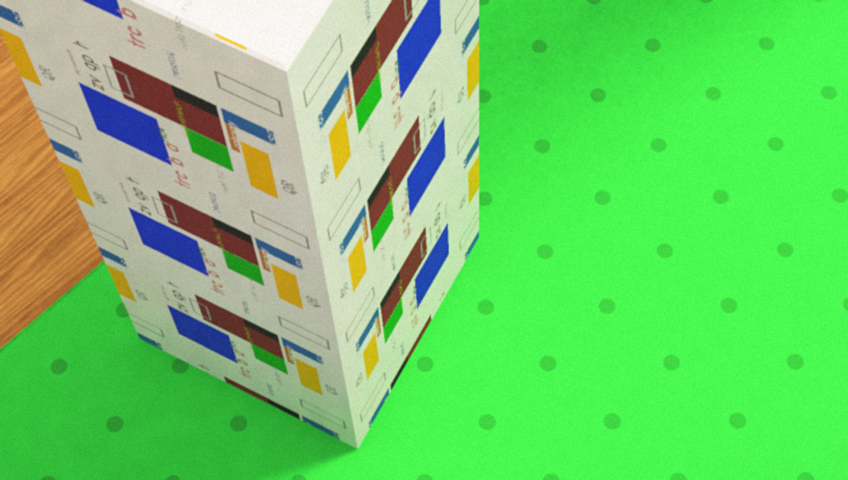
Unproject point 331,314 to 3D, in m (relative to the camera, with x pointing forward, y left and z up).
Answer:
(0.421, 0.022, -0.017)

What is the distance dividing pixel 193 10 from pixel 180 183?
3.07 inches

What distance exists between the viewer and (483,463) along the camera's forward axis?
0.507m

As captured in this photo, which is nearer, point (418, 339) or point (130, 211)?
point (130, 211)

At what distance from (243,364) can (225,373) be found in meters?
0.019

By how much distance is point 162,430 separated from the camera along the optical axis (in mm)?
514

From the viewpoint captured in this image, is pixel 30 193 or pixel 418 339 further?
pixel 30 193

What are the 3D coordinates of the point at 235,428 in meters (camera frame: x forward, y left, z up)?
(0.514, 0.054, -0.054)

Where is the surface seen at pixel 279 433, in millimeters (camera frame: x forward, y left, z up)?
(513, 41, -55)

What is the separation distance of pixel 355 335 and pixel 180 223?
0.187ft

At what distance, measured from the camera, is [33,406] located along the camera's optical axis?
20.40 inches

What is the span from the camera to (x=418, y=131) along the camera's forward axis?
420 millimetres

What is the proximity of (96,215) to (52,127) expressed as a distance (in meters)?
0.044

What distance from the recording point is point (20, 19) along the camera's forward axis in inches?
14.21

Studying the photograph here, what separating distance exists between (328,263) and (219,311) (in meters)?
0.073

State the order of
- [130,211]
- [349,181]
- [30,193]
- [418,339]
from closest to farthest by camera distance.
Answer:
[349,181], [130,211], [418,339], [30,193]

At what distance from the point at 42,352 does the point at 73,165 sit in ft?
0.390

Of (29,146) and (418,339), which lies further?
(29,146)

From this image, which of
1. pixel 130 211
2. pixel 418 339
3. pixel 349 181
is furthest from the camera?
pixel 418 339

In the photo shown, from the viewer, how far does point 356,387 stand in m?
0.475

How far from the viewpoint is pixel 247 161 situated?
365mm

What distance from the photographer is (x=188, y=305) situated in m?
0.472

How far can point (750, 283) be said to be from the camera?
1.734ft
